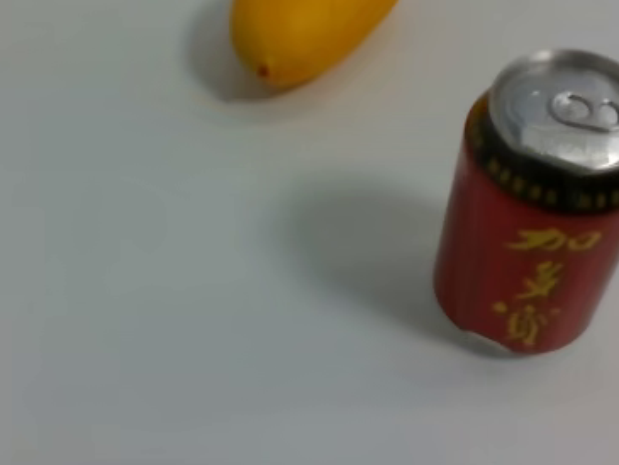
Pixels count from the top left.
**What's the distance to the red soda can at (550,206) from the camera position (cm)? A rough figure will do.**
34

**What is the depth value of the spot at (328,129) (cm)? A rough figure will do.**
49

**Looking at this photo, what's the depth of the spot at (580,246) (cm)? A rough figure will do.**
36

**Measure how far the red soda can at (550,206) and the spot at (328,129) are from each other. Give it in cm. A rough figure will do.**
17

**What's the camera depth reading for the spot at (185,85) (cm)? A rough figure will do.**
51

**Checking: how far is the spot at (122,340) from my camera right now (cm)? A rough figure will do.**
42

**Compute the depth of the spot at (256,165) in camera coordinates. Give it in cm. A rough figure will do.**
48

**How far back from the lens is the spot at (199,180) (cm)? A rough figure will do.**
47

